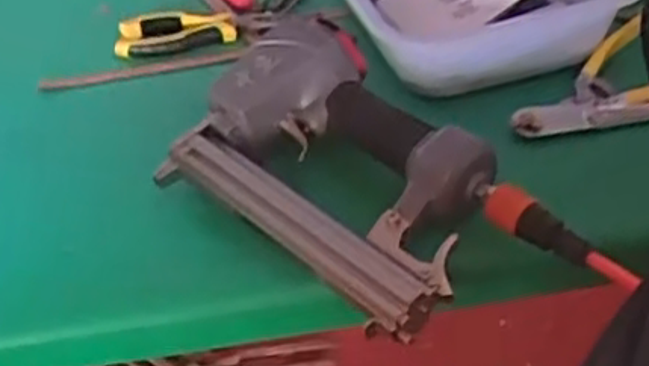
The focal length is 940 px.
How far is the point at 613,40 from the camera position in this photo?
660 millimetres

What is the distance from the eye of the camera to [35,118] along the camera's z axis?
0.68 m

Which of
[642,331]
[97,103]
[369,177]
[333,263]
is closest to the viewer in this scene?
[642,331]

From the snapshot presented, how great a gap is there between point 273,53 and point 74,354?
22.1cm

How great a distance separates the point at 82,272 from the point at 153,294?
5.2 centimetres

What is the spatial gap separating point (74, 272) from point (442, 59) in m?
0.27

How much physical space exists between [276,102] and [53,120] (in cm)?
18.7

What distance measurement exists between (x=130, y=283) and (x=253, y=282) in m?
0.07

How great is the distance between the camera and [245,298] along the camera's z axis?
1.815ft

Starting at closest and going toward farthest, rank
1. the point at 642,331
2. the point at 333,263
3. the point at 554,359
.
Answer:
the point at 642,331
the point at 333,263
the point at 554,359

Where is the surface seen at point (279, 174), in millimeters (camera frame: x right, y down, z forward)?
(-28, -5, 582)

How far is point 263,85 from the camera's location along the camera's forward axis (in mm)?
598

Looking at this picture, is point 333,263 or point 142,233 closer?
point 333,263

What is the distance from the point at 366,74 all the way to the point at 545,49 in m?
0.12

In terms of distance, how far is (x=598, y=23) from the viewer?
63.9 cm

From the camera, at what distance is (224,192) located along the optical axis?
1.869 feet

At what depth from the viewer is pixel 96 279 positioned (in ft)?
1.87

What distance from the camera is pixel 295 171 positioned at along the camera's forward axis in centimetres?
58.2

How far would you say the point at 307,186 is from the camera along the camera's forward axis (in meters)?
0.57

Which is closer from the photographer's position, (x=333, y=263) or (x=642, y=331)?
(x=642, y=331)

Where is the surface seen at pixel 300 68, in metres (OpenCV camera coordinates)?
(-0.015, -0.073, 0.599)

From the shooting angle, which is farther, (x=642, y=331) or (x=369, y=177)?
(x=369, y=177)

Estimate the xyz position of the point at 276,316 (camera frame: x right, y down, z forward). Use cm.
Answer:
(-2.9, 8.0, 55.9)
